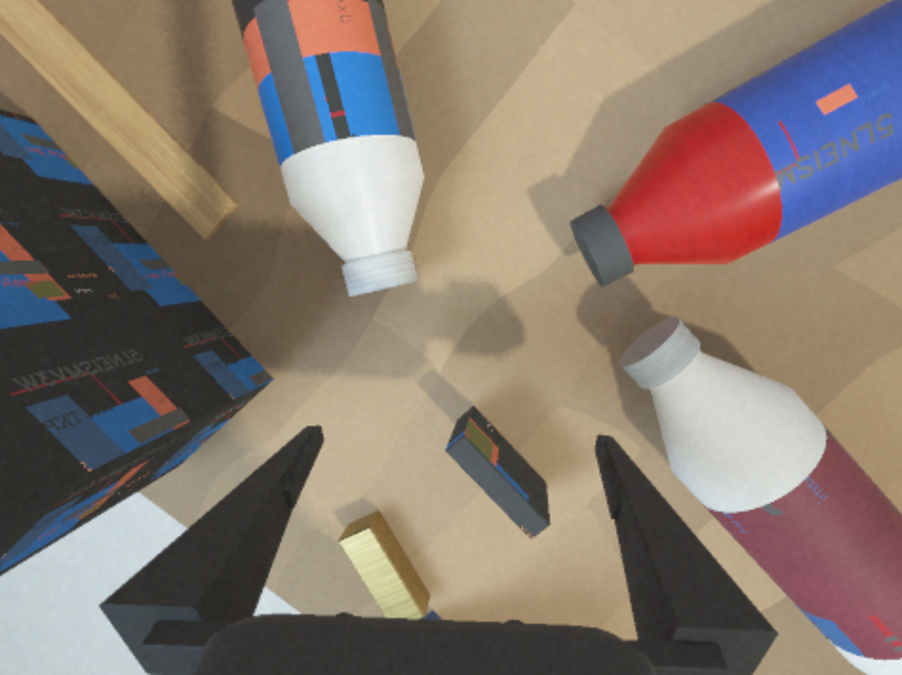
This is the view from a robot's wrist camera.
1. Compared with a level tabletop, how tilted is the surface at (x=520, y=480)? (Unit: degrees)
89
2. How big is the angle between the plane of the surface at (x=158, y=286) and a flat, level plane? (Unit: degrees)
90
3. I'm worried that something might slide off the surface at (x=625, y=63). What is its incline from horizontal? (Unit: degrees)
0
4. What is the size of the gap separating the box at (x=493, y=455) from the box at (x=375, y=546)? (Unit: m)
0.067
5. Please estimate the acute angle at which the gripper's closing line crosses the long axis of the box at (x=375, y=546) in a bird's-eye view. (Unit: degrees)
61
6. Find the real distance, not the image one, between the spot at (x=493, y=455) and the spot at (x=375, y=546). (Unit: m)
0.086
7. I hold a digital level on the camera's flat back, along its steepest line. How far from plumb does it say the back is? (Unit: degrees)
77
